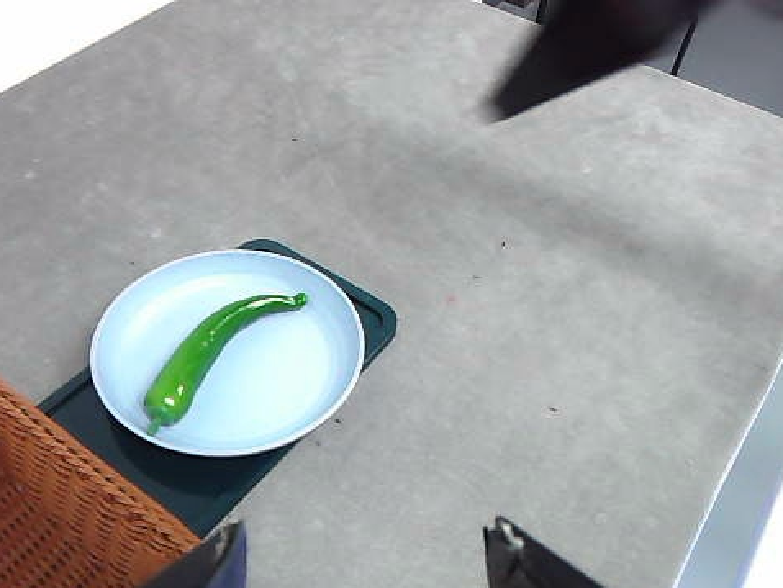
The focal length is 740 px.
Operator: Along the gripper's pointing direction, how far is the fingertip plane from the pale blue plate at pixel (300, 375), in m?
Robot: Roughly 0.424 metres ahead of the tips.
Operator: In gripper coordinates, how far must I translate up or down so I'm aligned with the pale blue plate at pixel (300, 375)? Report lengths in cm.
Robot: The up/down move of the end effector in its own frame that lines it up with the pale blue plate at pixel (300, 375) is 11.5 centimetres down.
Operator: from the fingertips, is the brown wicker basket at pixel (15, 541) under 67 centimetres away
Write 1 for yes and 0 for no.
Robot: 1
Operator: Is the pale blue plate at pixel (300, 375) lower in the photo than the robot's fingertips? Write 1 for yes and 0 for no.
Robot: 0.
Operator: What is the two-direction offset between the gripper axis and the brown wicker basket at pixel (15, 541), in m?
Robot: Shift 0.221 metres to the left and 0.179 metres down.
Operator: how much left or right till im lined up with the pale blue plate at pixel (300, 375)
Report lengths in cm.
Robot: It comes to 5.3 centimetres to the left.
